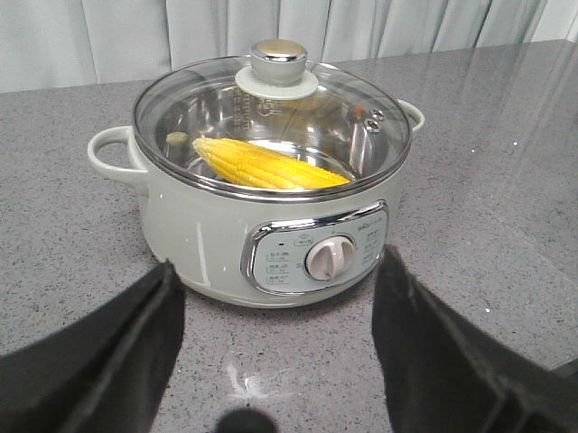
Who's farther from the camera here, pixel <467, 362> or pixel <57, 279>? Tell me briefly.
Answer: Pixel <57, 279> sits farther back.
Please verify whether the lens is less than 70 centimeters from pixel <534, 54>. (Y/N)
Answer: N.
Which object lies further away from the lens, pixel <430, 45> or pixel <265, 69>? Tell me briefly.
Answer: Pixel <430, 45>, by depth.
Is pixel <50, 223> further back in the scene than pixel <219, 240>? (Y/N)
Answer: Y.
